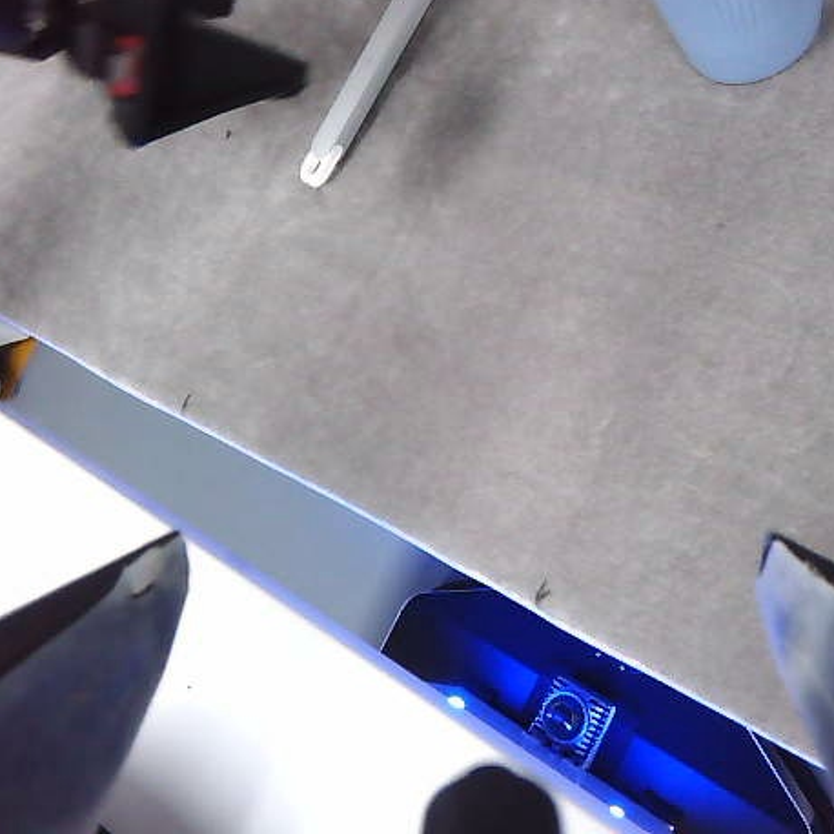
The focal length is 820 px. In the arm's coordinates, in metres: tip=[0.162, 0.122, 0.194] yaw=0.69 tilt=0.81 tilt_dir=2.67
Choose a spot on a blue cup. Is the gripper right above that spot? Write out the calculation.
Blue cup: at (742, 15)
Where the gripper would land: (672, 639)
Offset right in the picture ≈ 0.049 m
Offset up in the picture ≈ 0.207 m
Picture right, in the arm's axes = (cos(yaw), sin(yaw)) = (cos(0.69), sin(0.69)) = (0.771, 0.637)
Picture up, in the arm's axes = (-sin(yaw), cos(yaw)) = (-0.637, 0.771)
Move = offset right * picture right + offset up * picture up = 0.049 * (0.771, 0.637) + 0.207 * (-0.637, 0.771) = (-0.094, 0.191) m
Goal = tip + move = (0.162, 0.122) + (-0.094, 0.191) = (0.068, 0.313) m
Length of the move = sqrt((-0.094)^2 + 0.191^2) = 0.213 m
Lined up (within 0.02 m)? 0.213 >= 0.02, so no
